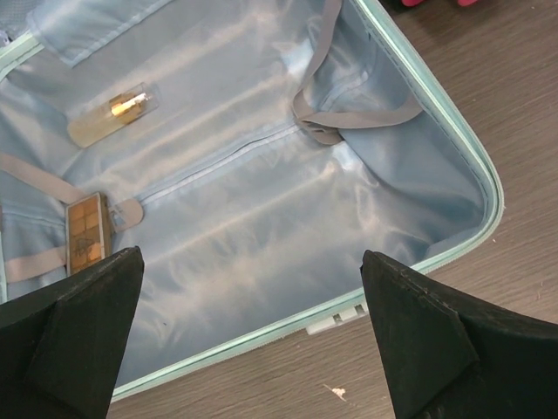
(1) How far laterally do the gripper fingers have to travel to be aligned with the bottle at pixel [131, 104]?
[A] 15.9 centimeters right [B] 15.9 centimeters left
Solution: B
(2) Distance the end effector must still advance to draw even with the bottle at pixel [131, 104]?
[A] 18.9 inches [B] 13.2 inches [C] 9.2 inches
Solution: B
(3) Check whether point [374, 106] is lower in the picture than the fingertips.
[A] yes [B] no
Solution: B
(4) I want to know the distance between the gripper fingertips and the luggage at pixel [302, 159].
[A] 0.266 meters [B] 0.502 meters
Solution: A
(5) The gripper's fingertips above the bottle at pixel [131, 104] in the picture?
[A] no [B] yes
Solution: A
